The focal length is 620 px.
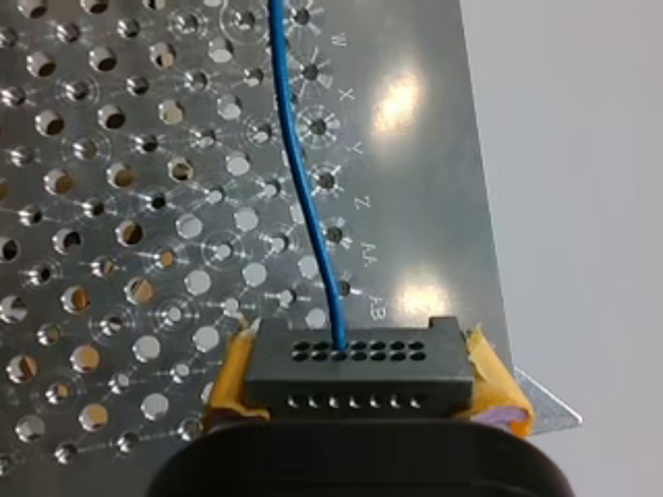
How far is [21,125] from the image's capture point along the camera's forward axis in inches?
8.43

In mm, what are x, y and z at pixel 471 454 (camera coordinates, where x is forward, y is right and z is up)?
(75, 17, -25)

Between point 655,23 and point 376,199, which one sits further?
point 655,23

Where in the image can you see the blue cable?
(301, 177)

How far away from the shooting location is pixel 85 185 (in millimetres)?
216

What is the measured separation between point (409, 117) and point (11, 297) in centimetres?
15.3

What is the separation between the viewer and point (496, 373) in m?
0.117

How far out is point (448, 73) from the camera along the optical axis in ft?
0.787

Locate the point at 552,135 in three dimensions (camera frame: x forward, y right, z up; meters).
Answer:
(0.259, 0.092, 0.047)

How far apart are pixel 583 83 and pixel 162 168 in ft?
0.574

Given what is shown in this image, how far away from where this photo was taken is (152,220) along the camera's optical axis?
0.718 ft

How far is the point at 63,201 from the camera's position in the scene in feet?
0.704

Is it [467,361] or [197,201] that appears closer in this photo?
[467,361]

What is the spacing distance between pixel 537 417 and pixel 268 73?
17.3cm

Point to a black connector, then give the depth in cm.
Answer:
(363, 363), 11.2 cm

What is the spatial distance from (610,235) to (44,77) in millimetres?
226

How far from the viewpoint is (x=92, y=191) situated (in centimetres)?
21.6

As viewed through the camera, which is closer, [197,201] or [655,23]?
[197,201]

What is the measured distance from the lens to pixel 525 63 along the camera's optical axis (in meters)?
0.258
